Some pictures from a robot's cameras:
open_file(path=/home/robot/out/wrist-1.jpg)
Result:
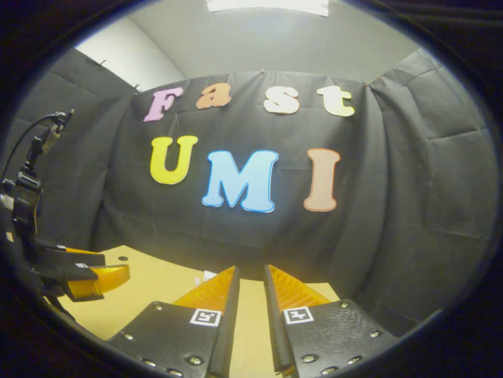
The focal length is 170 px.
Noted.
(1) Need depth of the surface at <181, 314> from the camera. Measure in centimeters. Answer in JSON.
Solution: {"result_cm": 5.7}
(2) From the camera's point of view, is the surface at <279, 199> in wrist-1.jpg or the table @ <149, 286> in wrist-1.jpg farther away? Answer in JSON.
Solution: {"result": "surface at <279, 199> in wrist-1.jpg"}
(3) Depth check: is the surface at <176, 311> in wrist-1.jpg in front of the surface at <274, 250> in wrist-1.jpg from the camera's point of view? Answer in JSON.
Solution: {"result": true}
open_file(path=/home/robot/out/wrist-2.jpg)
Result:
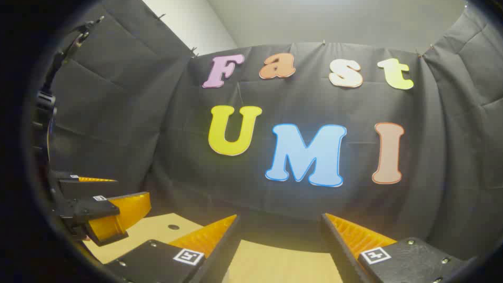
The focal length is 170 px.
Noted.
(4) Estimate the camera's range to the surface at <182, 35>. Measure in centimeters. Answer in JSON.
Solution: {"result_cm": 130.1}
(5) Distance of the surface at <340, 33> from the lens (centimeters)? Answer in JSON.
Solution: {"result_cm": 152.2}
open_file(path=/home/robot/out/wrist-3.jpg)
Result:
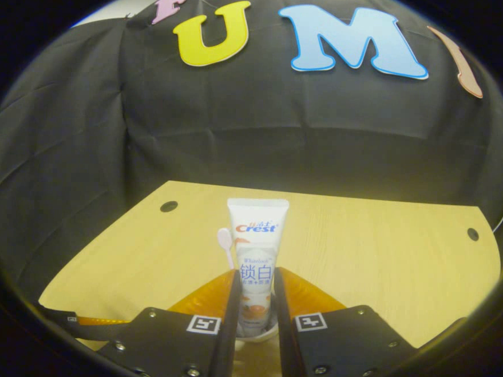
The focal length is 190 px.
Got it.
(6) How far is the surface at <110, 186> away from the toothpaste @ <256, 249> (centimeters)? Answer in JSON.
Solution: {"result_cm": 84.5}
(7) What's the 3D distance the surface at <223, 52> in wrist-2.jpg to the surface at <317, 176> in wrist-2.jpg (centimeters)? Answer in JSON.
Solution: {"result_cm": 126.1}
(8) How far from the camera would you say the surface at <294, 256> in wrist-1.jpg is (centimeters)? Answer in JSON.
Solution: {"result_cm": 66.1}
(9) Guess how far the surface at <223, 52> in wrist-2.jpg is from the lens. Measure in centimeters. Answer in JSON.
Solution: {"result_cm": 121.8}
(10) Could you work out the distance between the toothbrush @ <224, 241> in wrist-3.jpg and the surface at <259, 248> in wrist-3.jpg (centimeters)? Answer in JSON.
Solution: {"result_cm": 3.5}
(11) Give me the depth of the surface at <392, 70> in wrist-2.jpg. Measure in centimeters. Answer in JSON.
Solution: {"result_cm": 63.6}
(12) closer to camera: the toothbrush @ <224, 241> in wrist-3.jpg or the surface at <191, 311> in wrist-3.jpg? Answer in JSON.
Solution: {"result": "surface at <191, 311> in wrist-3.jpg"}
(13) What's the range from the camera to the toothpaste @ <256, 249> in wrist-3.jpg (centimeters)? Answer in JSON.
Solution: {"result_cm": 12.6}
